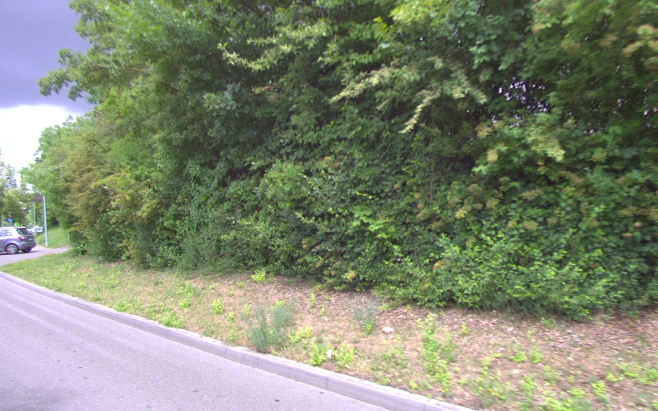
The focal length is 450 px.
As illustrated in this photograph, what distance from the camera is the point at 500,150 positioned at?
16.2 ft

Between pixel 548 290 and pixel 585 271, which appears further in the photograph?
pixel 548 290

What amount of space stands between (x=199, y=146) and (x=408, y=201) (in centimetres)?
711

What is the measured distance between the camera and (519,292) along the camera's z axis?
4.86m

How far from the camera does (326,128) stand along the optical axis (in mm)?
6732

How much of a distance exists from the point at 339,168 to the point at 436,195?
2000 mm

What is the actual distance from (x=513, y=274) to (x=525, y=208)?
2.39 feet

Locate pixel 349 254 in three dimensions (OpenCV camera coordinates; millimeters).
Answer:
(323, 748, 7003)

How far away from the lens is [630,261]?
433cm

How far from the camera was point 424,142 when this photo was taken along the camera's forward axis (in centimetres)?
577

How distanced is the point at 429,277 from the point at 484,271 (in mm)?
642

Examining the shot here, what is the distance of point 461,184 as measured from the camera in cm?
525

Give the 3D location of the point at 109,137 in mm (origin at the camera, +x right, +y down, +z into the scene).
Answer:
(-7774, -2346, 16093)

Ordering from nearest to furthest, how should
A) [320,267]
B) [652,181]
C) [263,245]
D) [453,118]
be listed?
[652,181]
[453,118]
[320,267]
[263,245]

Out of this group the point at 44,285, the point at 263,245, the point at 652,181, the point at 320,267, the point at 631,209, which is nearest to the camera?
the point at 631,209

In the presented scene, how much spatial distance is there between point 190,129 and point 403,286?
5.50 metres

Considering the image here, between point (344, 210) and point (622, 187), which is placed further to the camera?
point (344, 210)

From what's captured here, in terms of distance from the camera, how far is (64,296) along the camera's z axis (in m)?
9.13

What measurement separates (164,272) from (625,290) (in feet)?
30.4

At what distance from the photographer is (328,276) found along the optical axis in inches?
280

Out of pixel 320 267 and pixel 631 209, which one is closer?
pixel 631 209

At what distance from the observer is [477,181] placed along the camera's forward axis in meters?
5.33

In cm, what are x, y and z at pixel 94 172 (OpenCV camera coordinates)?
(-642, -86, 1235)
